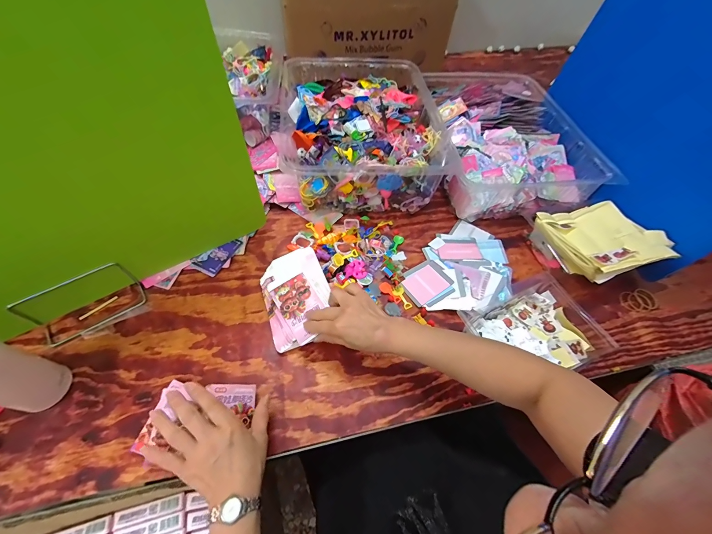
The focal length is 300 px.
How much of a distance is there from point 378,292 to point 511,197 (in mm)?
350

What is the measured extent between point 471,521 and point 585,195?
0.71 m

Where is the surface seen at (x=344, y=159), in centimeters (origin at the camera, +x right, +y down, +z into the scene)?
(-2.3, -21.0, 59.4)

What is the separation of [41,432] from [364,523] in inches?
18.56

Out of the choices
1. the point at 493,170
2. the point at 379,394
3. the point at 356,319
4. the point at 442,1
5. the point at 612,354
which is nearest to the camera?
the point at 356,319

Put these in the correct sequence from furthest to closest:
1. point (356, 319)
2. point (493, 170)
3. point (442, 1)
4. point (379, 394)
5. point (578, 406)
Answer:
point (442, 1) > point (493, 170) > point (379, 394) > point (356, 319) > point (578, 406)

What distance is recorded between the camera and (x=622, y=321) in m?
0.57

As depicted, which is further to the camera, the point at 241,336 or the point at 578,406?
the point at 241,336

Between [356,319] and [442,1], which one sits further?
[442,1]

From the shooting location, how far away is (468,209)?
667mm

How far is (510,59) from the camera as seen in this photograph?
1266mm

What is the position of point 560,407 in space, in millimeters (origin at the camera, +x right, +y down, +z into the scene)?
(214, 148, 318)

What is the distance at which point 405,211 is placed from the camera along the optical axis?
0.69m

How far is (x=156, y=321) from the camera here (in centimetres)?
52.6

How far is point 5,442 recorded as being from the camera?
41.7 cm

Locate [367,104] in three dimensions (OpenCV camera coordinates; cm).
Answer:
(2.4, -35.4, 66.0)

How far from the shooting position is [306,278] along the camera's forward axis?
52.4 cm

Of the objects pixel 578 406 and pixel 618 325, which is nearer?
pixel 578 406

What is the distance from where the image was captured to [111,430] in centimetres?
43.3

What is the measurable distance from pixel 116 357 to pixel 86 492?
17.9 centimetres

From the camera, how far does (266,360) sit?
0.50m

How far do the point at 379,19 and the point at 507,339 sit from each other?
0.91 m

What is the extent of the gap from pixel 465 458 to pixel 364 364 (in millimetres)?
211
